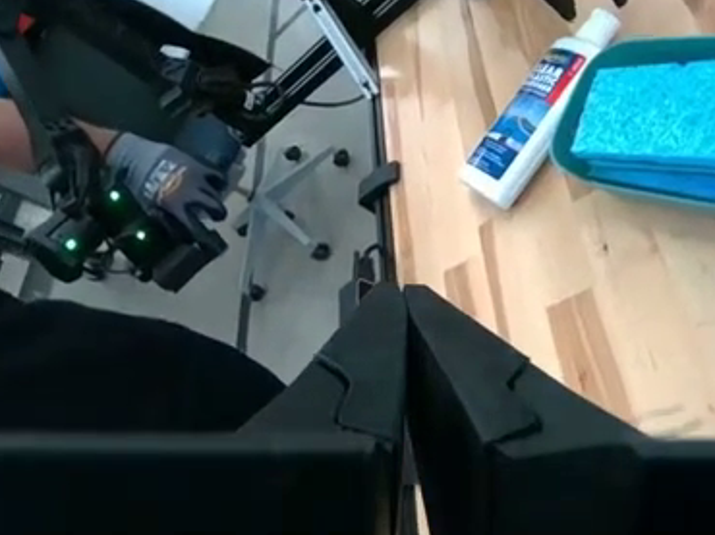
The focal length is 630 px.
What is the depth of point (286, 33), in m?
3.39
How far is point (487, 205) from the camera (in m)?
0.56
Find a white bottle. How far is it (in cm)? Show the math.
Location: (509, 157)
Endpoints: (483, 193), (610, 13)
Apparent size = sqrt((610 - 483)^2 + (193 - 13)^2) = 220 px
Physical size ≈ 18.1 cm
Depth = focal length * physical size / apparent size = 630 * 18.1 / 220 = 51.8 cm
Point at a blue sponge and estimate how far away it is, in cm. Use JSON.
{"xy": [667, 112], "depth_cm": 37.6}
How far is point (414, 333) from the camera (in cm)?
8.6
